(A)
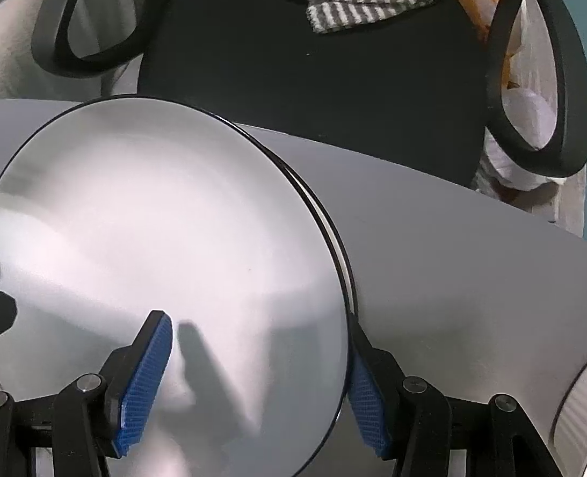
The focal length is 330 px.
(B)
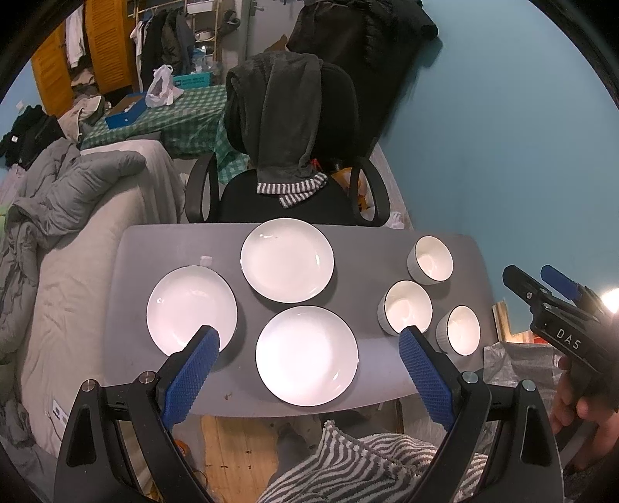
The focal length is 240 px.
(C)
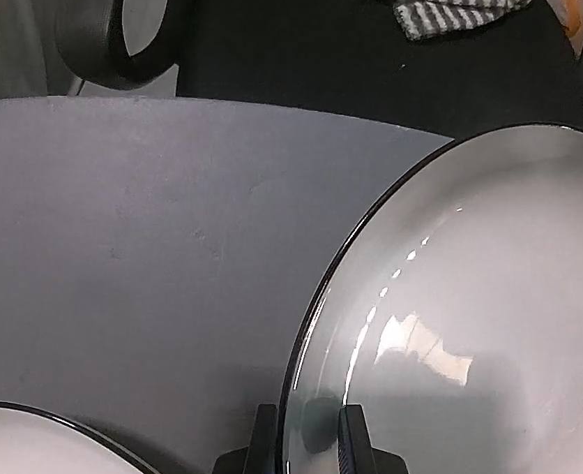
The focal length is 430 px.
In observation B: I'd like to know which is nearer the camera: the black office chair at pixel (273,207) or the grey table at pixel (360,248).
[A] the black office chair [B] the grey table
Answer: B
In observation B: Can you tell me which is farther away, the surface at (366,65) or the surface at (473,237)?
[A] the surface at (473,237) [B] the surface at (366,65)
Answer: B
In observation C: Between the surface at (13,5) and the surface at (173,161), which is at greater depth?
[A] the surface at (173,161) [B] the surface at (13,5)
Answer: B
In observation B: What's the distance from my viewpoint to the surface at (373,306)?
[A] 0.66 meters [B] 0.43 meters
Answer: B
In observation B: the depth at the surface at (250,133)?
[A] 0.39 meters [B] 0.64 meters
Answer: B
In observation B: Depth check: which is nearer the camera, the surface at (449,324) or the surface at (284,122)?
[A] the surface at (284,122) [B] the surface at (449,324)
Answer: B
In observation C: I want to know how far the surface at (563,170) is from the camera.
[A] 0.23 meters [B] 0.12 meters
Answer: B
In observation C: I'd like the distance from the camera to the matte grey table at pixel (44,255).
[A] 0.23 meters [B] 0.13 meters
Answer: B
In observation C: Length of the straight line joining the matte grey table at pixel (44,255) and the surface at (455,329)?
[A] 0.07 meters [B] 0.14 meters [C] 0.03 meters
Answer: B
